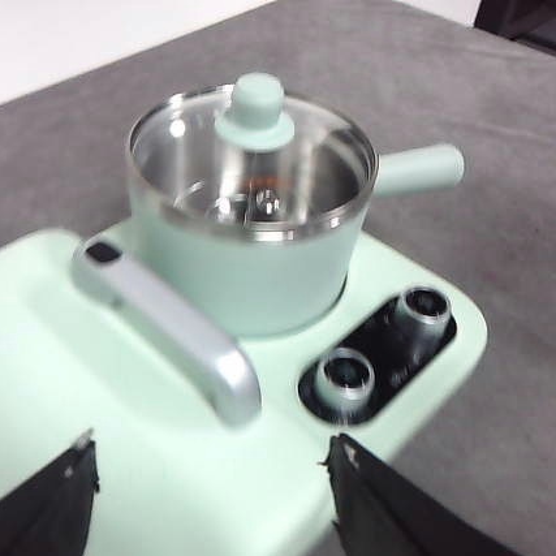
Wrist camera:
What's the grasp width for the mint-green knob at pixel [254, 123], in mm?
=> 42 millimetres
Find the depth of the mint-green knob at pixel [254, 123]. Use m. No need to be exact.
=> 0.35 metres
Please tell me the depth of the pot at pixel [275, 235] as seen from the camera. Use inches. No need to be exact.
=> 13 inches
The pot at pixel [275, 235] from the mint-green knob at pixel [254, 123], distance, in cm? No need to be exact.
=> 7 centimetres
